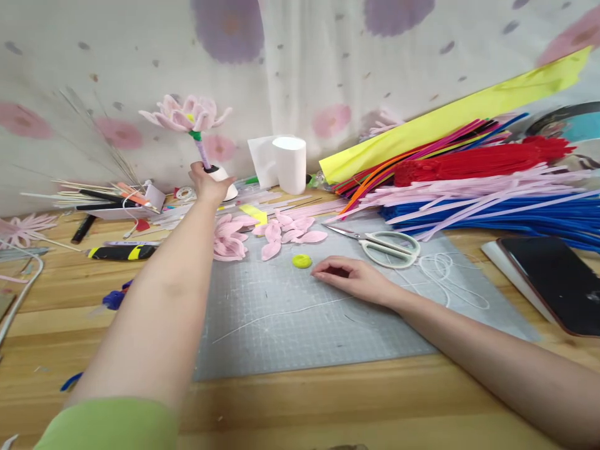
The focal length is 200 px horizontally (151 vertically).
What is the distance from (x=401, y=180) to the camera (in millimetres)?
390

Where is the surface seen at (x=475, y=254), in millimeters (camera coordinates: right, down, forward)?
(287, 65, 383)

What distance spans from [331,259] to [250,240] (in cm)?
16.8

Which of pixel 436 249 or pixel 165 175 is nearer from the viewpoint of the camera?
pixel 436 249

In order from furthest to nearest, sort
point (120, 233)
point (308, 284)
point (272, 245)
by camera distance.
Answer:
point (120, 233) > point (272, 245) > point (308, 284)

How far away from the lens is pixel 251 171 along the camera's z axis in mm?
486

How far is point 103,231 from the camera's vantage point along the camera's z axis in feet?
1.376

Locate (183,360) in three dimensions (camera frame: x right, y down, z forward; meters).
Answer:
(-0.098, 0.150, 0.152)

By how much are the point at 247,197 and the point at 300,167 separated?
15.4 cm

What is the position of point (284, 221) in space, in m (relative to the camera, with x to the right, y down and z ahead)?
(-0.034, -0.009, 0.403)

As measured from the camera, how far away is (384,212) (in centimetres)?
41.4

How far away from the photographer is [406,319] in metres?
0.286

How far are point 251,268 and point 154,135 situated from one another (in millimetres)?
380

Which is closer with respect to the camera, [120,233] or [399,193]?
[399,193]

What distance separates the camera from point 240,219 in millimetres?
406

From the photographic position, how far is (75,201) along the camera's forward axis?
1.239 feet

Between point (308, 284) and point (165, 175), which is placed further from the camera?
point (165, 175)

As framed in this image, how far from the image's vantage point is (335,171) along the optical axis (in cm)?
44.5

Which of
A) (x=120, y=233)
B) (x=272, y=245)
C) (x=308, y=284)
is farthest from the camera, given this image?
(x=120, y=233)

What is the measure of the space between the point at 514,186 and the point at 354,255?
29.1 centimetres

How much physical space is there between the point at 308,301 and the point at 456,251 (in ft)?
0.906

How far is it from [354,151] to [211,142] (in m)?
0.299

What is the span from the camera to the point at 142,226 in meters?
0.418
